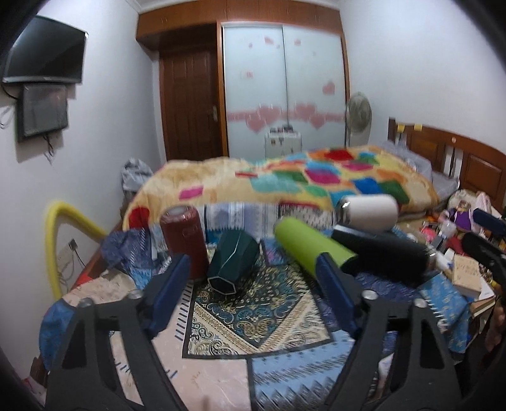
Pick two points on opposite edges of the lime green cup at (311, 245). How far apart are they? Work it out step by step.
Real size ~ 6.3 cm
Endpoints: (299, 265), (320, 232)
Size in pixels = sqrt((320 - 299)**2 + (265 - 232)**2) = 39 px
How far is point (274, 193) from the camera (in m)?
0.643
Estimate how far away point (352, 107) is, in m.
1.527
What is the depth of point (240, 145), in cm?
213.7
